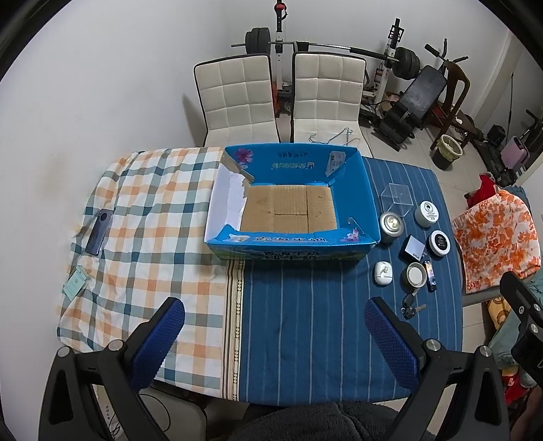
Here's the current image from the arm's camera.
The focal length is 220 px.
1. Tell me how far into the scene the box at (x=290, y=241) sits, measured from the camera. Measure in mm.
I'd say 410 millimeters.
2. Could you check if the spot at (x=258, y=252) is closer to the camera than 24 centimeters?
no
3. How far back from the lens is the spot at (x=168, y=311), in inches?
That's 3.9 inches.
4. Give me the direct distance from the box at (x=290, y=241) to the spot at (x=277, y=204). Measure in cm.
About 17.6 centimeters.
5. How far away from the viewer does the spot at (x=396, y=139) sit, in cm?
It's roughly 158.7 centimeters from the lens.
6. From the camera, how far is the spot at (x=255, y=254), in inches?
It's about 17.6 inches away.
